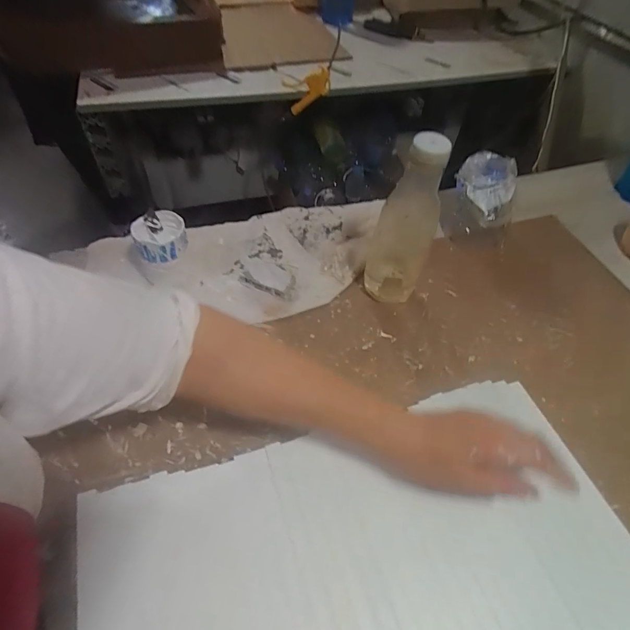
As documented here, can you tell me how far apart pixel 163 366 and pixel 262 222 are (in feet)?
1.389

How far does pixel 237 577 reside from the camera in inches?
13.54

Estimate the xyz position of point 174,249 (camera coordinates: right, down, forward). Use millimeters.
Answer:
(-182, -85, 520)

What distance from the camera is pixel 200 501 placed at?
36.8 cm

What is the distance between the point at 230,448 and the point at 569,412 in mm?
405

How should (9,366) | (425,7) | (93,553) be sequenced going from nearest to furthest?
(9,366) → (93,553) → (425,7)

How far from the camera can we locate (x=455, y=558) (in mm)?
341

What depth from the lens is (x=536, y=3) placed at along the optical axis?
1260mm

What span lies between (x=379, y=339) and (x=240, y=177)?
1.264 metres

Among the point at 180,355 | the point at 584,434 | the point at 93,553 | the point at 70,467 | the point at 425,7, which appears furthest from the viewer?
the point at 425,7

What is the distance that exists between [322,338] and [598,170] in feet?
2.233

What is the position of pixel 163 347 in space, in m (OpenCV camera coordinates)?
(-0.110, 0.023, 0.292)

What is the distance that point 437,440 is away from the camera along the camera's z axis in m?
0.328

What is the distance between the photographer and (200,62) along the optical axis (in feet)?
4.008

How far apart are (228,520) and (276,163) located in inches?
53.52

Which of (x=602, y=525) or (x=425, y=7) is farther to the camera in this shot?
(x=425, y=7)

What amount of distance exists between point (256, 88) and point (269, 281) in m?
0.781

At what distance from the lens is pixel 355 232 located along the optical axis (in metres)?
0.672

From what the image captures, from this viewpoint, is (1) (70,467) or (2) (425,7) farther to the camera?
(2) (425,7)

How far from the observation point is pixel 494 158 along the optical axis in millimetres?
586

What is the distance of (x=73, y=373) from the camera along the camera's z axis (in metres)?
0.241

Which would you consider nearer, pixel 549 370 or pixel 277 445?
pixel 277 445

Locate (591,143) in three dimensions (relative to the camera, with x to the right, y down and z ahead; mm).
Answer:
(762, -472, 1107)
